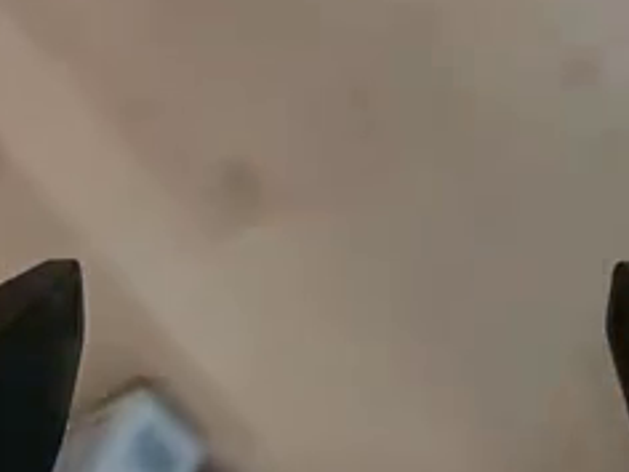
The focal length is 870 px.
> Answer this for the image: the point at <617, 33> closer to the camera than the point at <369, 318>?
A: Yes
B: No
A
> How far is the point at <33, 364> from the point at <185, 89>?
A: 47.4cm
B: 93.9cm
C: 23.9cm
C
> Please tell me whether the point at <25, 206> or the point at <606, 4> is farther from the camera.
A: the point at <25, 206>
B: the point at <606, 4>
A
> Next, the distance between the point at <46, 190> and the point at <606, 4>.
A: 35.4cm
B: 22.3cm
B
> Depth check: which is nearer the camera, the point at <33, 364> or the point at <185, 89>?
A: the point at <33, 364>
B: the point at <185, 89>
A
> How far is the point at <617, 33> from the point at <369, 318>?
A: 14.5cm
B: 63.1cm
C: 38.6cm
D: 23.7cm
A
